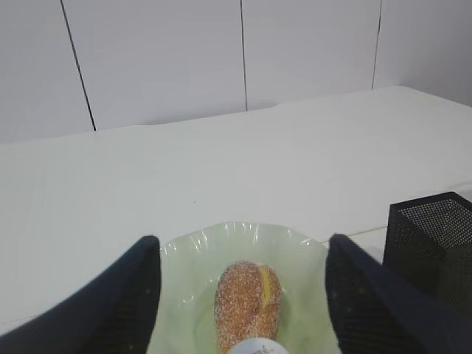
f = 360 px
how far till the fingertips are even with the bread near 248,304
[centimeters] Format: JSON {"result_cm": 14.9}
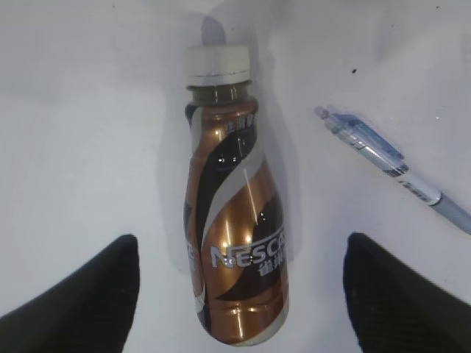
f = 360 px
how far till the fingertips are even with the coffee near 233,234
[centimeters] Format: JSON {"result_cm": 5.5}
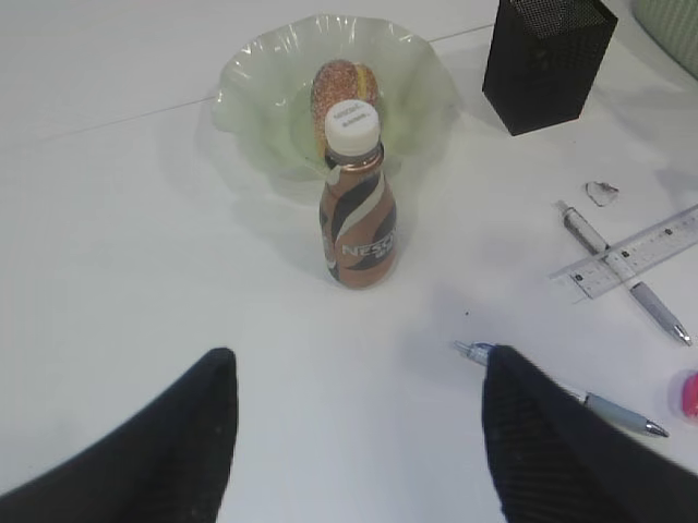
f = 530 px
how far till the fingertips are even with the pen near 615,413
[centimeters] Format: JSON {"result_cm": 20.2}
